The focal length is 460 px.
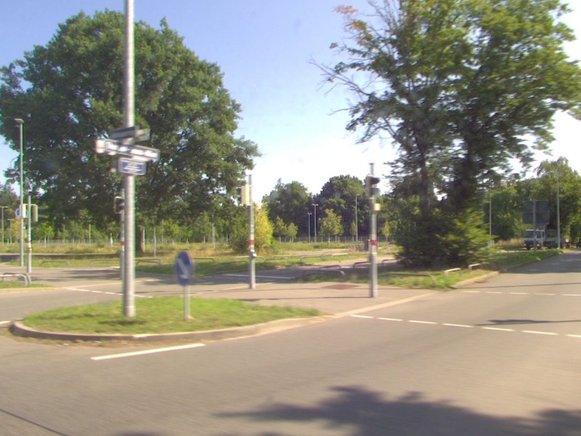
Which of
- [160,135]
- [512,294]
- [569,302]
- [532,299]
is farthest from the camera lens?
[160,135]

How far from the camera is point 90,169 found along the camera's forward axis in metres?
34.1

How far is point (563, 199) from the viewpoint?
69400 mm

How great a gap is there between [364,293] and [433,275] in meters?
5.02

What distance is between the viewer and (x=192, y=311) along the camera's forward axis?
9.12 meters

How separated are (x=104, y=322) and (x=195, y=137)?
1280 inches

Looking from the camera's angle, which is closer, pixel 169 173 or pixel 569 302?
pixel 569 302

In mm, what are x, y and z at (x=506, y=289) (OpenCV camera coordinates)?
(6798, 2138, 13932)

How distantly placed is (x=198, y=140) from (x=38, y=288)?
2607 cm

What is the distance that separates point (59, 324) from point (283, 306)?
4.06 meters

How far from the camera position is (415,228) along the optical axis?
1995 cm

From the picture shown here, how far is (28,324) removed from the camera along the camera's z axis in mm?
8025

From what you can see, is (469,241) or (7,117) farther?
(7,117)

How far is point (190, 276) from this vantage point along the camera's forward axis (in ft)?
26.2

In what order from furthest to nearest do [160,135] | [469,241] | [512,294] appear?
[160,135], [469,241], [512,294]

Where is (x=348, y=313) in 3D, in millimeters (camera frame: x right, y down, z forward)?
(1242, 1938, 9698)

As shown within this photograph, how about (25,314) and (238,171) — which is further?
(238,171)

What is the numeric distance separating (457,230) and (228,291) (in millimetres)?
10840

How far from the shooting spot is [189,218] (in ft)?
131

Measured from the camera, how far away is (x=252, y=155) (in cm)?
4251

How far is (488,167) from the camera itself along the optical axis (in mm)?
20509

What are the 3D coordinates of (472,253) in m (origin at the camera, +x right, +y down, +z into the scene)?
(7.88, 1.49, 19.33)

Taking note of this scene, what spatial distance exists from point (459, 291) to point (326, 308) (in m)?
5.47
